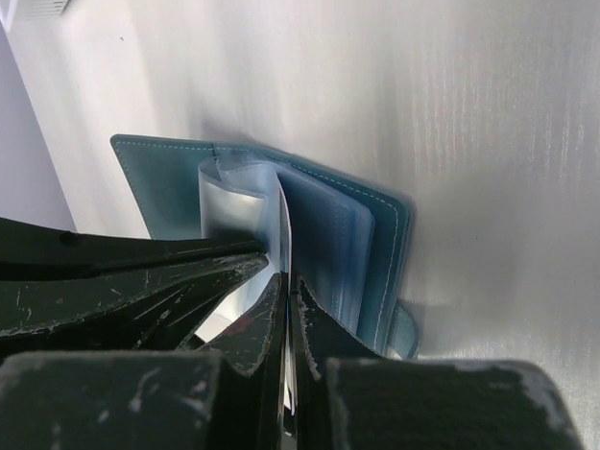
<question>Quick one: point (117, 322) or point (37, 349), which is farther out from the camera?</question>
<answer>Point (117, 322) is further away.</answer>
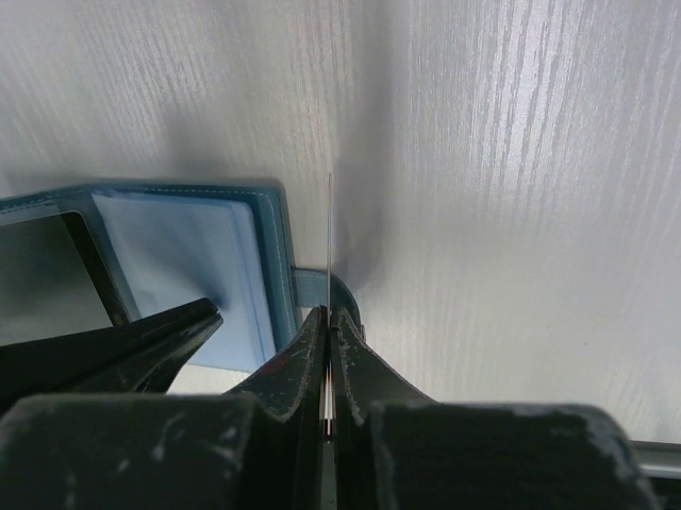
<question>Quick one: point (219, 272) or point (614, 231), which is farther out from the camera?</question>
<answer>Point (219, 272) is further away.</answer>
